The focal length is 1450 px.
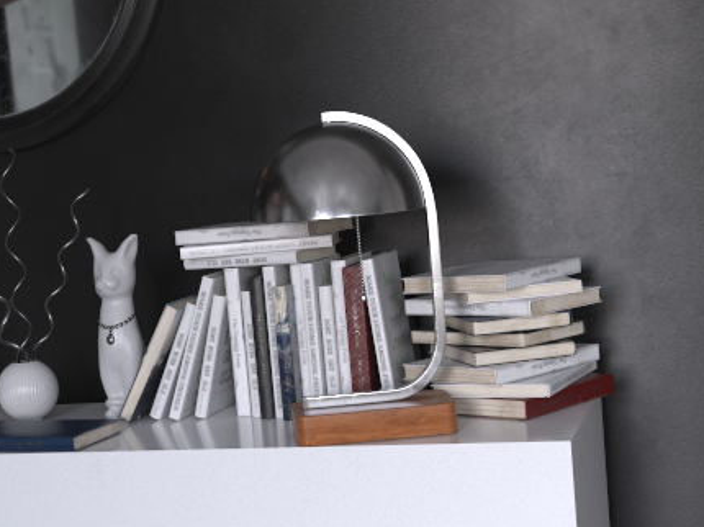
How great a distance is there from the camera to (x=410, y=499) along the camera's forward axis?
101 inches

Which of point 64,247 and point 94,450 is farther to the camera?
point 64,247

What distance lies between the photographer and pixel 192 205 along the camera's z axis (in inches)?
130

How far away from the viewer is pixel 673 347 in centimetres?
307

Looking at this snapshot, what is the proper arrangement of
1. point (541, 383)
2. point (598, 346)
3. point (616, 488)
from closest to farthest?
point (541, 383) < point (598, 346) < point (616, 488)

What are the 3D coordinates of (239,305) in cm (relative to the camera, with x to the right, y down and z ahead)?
(-23, 8, 295)

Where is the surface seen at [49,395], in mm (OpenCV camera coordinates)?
(-648, 283, 3070)

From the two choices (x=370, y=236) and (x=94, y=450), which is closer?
(x=94, y=450)

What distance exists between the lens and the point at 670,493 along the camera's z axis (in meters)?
3.10

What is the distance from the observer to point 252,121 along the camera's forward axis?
325cm

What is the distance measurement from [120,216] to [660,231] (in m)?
1.20

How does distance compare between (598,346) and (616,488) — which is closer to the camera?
(598,346)

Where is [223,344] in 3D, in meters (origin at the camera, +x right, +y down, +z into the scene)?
(-0.27, 0.17, 3.00)

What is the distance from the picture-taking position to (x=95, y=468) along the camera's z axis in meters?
2.70

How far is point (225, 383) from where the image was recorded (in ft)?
10.1

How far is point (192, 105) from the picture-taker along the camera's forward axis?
3277mm

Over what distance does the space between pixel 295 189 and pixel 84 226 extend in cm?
100

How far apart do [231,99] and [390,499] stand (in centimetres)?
110

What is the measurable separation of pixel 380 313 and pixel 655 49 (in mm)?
778

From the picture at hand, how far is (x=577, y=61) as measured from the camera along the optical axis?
3066 mm

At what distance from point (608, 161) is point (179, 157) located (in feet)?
3.08

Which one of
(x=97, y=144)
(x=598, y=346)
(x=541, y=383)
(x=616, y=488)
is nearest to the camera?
(x=541, y=383)

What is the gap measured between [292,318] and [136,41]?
2.61 ft
